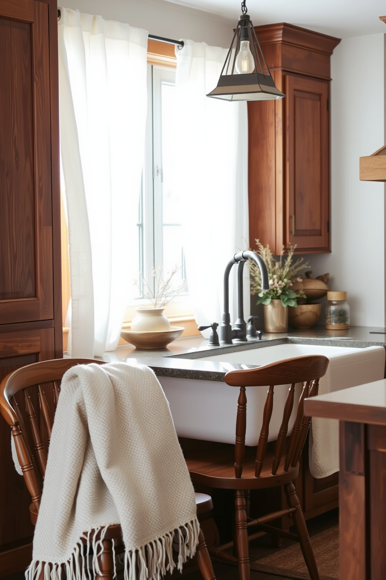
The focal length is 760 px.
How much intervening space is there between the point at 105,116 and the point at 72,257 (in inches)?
24.2

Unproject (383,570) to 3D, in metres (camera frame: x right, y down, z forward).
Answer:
(0.43, 0.63, 1.72)

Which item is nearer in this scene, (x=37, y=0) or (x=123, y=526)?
(x=123, y=526)

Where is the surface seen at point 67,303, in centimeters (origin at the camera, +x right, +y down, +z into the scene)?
(-53, 6, 324)

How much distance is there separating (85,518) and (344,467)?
759 millimetres

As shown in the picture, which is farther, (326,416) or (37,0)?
(37,0)

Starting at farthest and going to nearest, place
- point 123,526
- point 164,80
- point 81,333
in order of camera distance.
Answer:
point 164,80 → point 81,333 → point 123,526

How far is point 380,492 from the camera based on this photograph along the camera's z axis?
170 cm

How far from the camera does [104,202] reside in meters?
3.14

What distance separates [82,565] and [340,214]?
8.92ft

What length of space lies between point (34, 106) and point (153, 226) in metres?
1.27

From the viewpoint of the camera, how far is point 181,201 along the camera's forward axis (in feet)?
11.9

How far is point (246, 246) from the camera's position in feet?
12.9

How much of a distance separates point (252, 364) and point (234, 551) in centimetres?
100

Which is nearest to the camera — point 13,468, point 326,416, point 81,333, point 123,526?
point 326,416

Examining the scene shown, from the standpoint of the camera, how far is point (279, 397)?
277 cm

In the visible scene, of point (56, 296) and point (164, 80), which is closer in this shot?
point (56, 296)

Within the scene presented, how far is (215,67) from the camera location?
12.2ft

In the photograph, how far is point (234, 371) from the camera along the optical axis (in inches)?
93.7

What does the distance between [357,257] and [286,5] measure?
55.1 inches

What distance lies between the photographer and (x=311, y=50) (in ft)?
13.3

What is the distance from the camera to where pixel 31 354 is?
2582mm

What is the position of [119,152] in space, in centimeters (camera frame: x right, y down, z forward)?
(-31, -58, 325)
